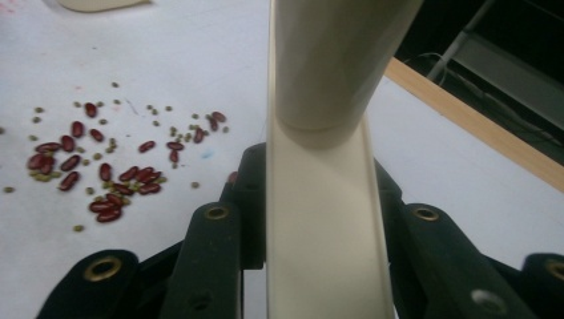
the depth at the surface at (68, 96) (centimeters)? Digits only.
25.5
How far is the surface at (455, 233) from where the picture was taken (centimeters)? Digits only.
6.5
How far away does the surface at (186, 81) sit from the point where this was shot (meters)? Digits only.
0.300
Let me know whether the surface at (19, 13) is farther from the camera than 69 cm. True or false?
False
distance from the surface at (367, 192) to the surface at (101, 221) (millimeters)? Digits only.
191
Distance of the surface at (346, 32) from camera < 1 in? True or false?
False
